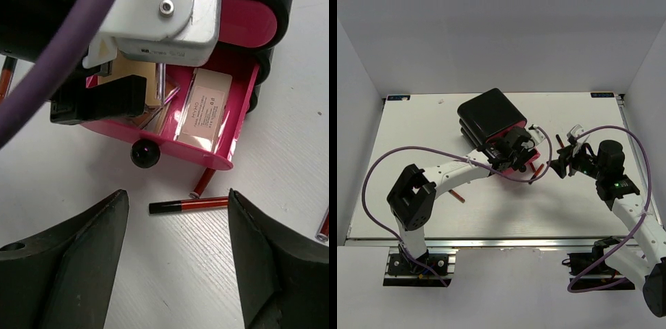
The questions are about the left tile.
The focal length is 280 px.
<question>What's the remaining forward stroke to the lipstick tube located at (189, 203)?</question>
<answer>approx. 97mm</answer>
